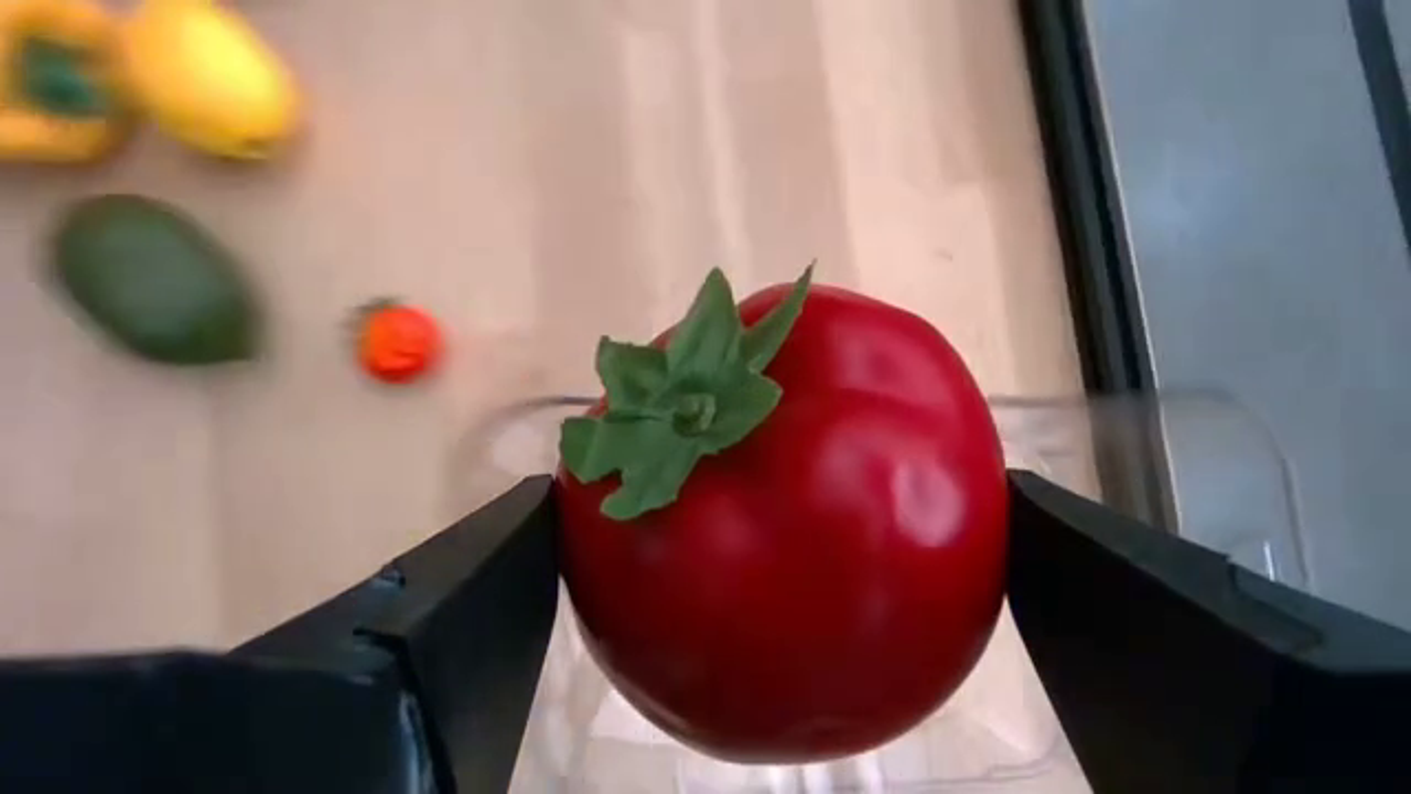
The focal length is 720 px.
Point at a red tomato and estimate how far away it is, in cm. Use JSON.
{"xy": [785, 519], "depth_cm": 7.9}
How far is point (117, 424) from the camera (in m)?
0.288
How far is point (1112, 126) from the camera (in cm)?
34.8
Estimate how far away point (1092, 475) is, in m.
0.322
